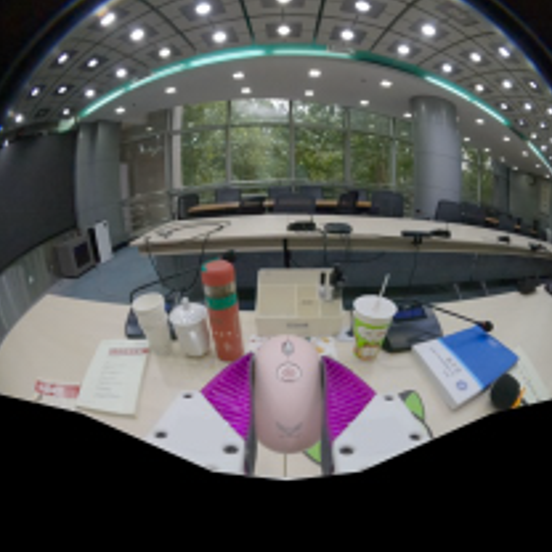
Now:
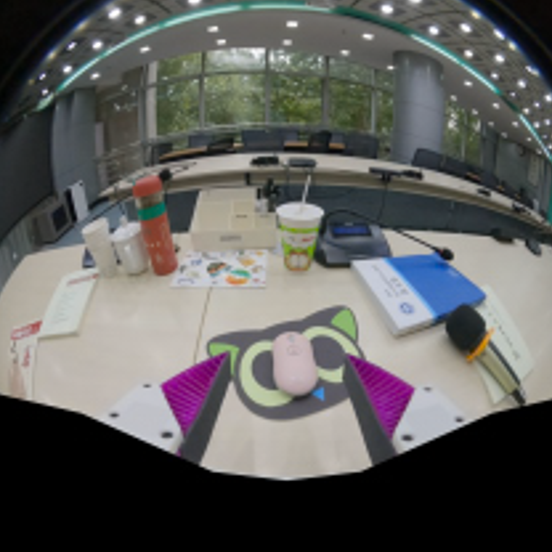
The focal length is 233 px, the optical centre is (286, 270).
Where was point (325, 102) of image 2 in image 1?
[346, 156]
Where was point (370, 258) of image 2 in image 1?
[426, 340]
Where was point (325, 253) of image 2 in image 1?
[389, 339]
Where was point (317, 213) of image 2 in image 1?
[391, 309]
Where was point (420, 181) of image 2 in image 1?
[448, 239]
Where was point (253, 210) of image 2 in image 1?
[318, 296]
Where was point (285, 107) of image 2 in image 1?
[305, 160]
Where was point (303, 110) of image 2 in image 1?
[323, 163]
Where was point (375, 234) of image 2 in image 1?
[428, 315]
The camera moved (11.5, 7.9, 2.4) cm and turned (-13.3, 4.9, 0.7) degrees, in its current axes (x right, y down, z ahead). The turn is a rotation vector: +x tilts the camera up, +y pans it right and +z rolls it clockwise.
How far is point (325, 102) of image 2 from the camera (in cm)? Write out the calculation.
Same point in image 1: (346, 156)
Lens distortion: too large to triangulate
Estimated depth ≈ 426.3 cm
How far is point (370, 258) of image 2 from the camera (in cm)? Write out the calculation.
Same point in image 1: (426, 340)
Lens distortion: too large to triangulate
Estimated depth ≈ 51.9 cm
